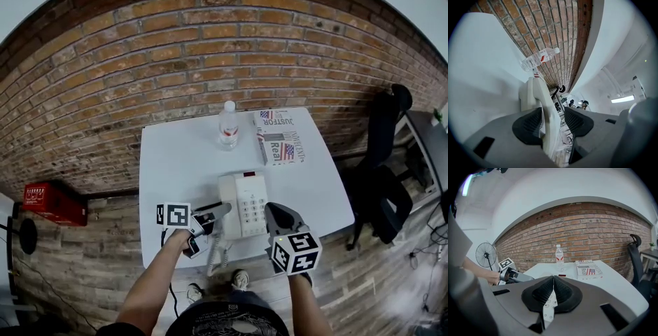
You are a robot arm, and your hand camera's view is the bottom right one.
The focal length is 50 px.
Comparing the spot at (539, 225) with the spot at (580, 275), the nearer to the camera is the spot at (580, 275).
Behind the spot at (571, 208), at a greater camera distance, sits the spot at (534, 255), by 25.8 cm.
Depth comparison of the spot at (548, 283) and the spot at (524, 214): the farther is the spot at (524, 214).
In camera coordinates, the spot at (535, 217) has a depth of 60.4 cm.
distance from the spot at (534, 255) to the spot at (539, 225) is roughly 42.7 cm
